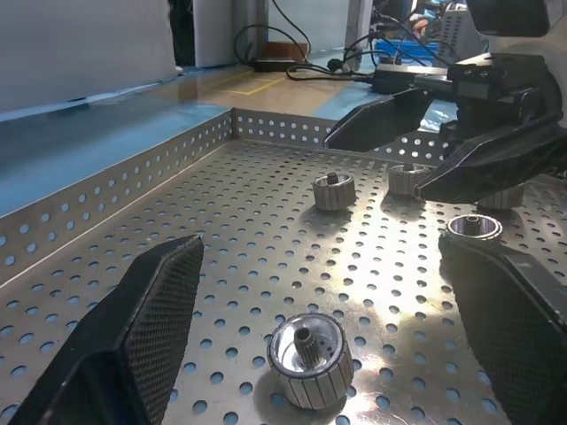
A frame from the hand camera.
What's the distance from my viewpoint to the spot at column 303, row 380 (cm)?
14.3 centimeters

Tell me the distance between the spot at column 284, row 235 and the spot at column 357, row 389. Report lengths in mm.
129 millimeters

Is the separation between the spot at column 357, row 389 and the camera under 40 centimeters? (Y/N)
Y

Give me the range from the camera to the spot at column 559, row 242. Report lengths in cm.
25.3 centimeters

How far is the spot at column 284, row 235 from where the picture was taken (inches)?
10.3 inches

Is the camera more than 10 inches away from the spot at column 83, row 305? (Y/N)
N

